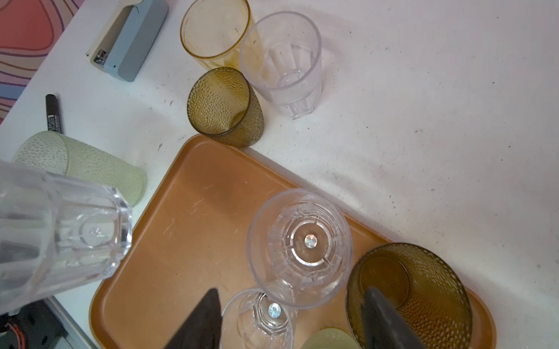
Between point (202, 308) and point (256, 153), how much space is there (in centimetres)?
24.8

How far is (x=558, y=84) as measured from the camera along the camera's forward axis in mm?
250

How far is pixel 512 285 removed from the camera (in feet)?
0.77

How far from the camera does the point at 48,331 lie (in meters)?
0.34

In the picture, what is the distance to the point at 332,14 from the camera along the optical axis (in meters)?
0.33

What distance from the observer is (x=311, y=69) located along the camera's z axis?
0.749ft

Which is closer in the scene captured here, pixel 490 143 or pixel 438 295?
pixel 438 295

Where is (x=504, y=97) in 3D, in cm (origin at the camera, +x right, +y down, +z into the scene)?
(24.4, -7.8, 26.1)

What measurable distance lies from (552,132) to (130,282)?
1.642 ft

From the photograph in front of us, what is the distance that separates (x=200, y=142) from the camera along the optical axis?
0.34m

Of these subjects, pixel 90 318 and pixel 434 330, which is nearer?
pixel 434 330

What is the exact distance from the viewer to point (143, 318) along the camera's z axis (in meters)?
0.32

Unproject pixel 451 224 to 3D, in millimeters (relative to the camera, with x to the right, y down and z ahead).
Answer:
(175, 47, 254)

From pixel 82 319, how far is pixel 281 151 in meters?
0.33

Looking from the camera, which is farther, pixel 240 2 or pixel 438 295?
pixel 240 2

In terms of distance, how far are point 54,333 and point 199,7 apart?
421mm

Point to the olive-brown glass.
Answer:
(421, 308)

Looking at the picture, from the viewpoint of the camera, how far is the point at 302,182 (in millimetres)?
302
